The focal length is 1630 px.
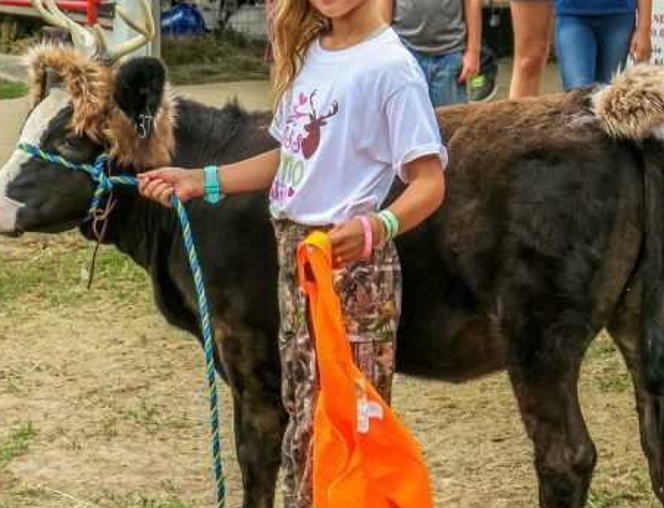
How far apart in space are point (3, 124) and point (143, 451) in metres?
5.85

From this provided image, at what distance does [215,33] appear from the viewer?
50.8 feet

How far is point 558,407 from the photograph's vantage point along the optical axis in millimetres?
4456

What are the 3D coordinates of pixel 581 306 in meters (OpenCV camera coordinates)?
(0.68, 0.14, 4.43)

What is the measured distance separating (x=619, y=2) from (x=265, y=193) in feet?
11.2

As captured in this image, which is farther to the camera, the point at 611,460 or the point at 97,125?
the point at 611,460

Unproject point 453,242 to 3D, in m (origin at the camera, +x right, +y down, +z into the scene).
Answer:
(0.34, -0.03, 4.61)

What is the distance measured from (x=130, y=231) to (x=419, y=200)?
1503 millimetres

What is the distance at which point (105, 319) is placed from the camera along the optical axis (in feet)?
26.1

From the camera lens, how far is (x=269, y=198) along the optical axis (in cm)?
466

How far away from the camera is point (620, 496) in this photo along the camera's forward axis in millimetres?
5591

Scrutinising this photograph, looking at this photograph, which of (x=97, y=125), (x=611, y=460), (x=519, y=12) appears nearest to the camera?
(x=97, y=125)

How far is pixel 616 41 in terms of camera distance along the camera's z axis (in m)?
7.97

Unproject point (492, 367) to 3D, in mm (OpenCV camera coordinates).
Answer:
(475, 336, 4800)

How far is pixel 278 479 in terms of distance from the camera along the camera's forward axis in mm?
5518

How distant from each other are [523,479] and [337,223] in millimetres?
1996

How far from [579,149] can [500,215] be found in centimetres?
29

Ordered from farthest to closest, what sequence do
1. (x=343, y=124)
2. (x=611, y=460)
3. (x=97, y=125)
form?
(x=611, y=460) > (x=97, y=125) > (x=343, y=124)

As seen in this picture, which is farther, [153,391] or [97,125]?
[153,391]

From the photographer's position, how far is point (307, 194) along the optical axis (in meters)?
4.27

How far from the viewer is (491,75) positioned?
30.0ft

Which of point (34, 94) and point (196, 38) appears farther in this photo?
point (196, 38)

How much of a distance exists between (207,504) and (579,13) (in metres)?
3.32
